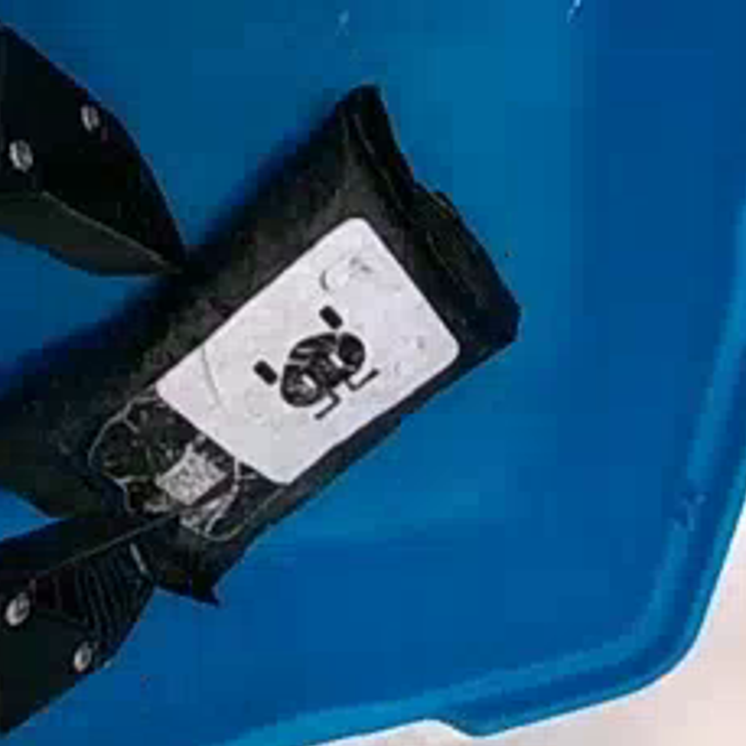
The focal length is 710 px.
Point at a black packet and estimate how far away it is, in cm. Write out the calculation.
Position in the image: (197, 421)
Edges: (162, 283), (327, 480)
Size in pixels = √((327 − 162)² + (480 − 283)²) = 257 px
Actual size ≈ 7.2 cm
Distance = focal length × actual size / size in pixels = 710 × 7.2 / 257 = 19.9 cm
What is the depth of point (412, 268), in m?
0.183
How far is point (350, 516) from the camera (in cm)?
25.2
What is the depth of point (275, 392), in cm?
18.8
